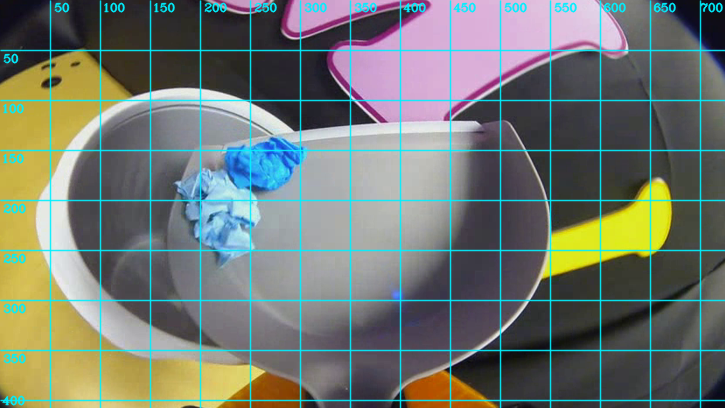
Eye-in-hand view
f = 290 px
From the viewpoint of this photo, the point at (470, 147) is 7.2 inches away.
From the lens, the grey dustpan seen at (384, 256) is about 6.1 inches away.
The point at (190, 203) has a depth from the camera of 5.9 inches.
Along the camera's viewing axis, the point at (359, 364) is 4.3 inches out.
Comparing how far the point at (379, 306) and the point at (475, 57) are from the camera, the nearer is the point at (379, 306).
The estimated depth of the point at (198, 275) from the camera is 5.1 inches.
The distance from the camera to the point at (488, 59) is 6.8 inches.
